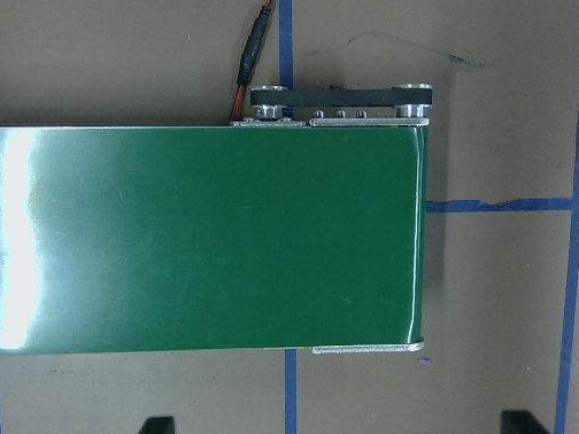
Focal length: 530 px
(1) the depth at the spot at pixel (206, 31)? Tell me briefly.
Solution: 401mm or so.
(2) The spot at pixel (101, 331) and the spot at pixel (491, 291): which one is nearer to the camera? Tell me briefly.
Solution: the spot at pixel (101, 331)
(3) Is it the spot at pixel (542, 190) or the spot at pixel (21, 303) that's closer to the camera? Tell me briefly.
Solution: the spot at pixel (21, 303)
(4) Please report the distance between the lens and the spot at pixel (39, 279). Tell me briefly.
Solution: Approximately 359mm.
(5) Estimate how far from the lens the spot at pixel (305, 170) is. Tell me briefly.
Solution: Approximately 355mm.
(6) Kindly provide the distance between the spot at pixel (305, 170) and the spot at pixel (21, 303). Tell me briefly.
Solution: 211mm or so.
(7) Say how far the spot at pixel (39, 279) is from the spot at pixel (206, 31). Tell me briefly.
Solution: Approximately 214mm.
